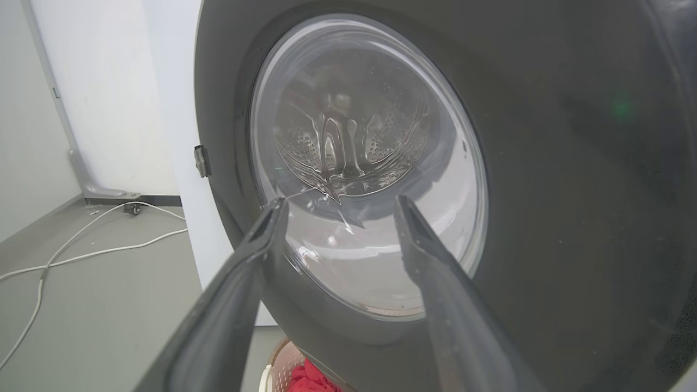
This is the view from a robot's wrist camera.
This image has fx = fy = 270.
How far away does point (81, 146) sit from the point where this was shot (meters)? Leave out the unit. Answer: 0.961
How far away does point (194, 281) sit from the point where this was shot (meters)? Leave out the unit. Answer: 0.763
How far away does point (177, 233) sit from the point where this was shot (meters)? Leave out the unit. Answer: 0.962
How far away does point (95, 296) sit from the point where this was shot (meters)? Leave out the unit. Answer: 0.699
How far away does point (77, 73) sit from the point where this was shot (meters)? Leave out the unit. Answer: 0.845
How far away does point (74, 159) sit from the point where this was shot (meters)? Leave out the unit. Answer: 0.958
